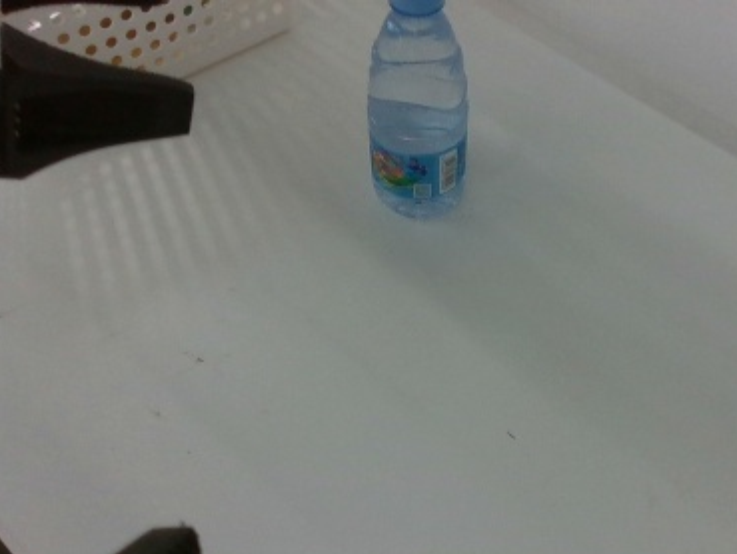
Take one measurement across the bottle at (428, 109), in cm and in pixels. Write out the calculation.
True size ≈ 6.1 cm
Endpoints: (368, 109), (466, 109)
Size in pixels = 466 - 368 = 98 px
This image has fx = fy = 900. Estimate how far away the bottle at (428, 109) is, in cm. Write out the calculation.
Depth = focal length · true size / size in pixels = 900 · 6.1 / 98 = 56.0 cm
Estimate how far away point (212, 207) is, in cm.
60.6
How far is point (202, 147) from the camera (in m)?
0.638
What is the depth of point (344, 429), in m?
0.514
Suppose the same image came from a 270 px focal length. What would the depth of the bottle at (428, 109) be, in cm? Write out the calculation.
Depth = focal length · true size / size in pixels = 270 · 6.1 / 98 = 16.8 cm
